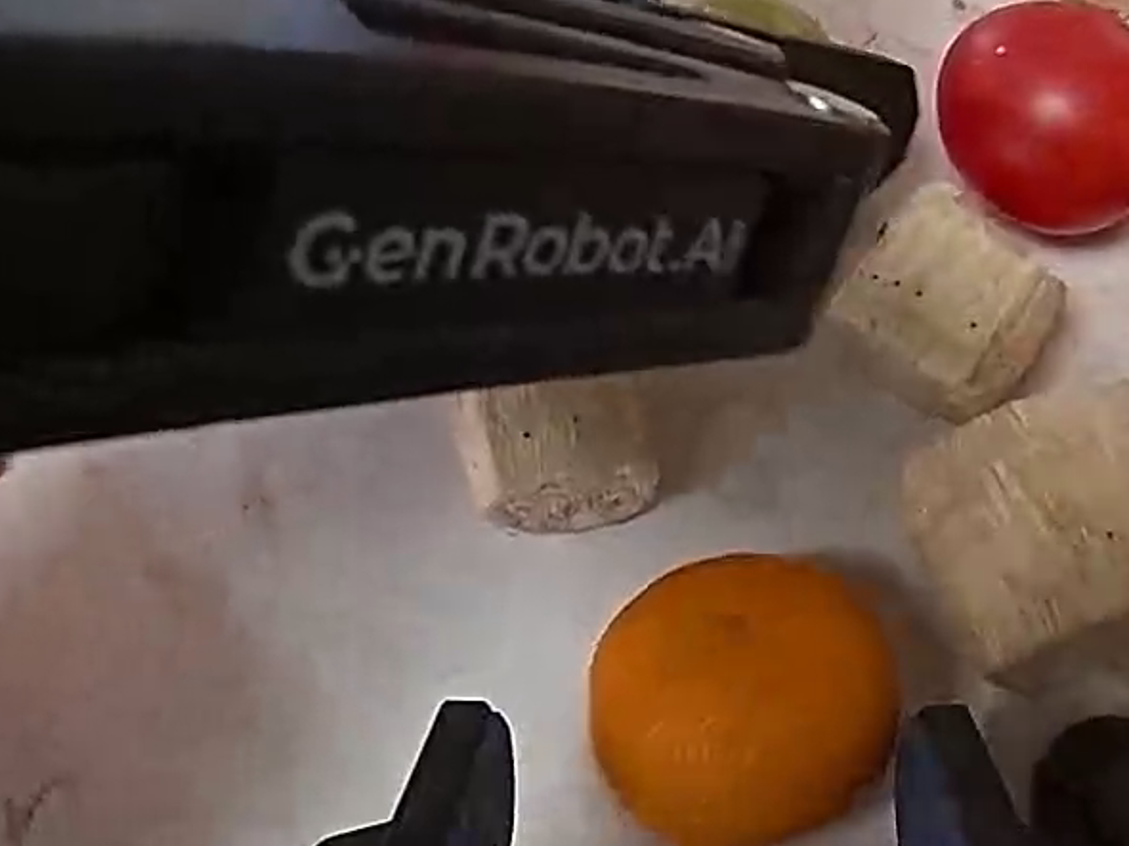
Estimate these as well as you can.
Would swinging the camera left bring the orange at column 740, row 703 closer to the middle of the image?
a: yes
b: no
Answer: b
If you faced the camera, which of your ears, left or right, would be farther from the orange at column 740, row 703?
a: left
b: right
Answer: b
